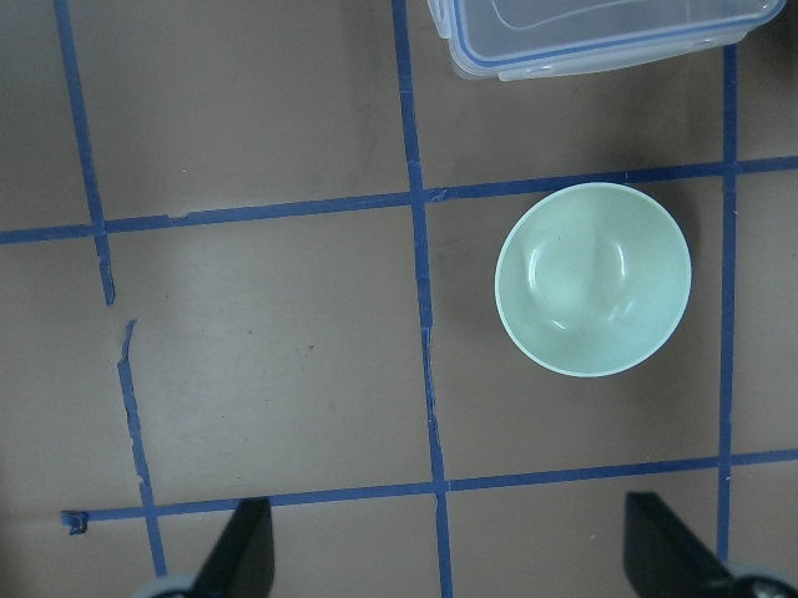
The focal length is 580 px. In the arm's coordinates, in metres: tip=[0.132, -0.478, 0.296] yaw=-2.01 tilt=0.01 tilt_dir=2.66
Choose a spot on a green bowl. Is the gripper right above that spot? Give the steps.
Green bowl: at (594, 264)
Spot straight below the gripper: (417, 326)
Gap right in the picture ≈ 0.136 m
Gap up in the picture ≈ 0.046 m
Picture right, in the arm's axes = (cos(yaw), sin(yaw)) = (cos(-2.01), sin(-2.01)) = (-0.425, -0.905)
Picture up, in the arm's axes = (-sin(yaw), cos(yaw)) = (0.905, -0.425)
Move = gap right · picture right + gap up · picture up = 0.136 · (-0.425, -0.905) + 0.046 · (0.905, -0.425) = (-0.016, -0.143) m
New position = tip + move = (0.132, -0.478) + (-0.016, -0.143) = (0.116, -0.621) m
Length of the move = √((-0.016)² + (-0.143)²) = 0.144 m
Lined up (within 0.02 m)? 0.144 ≥ 0.02, so no
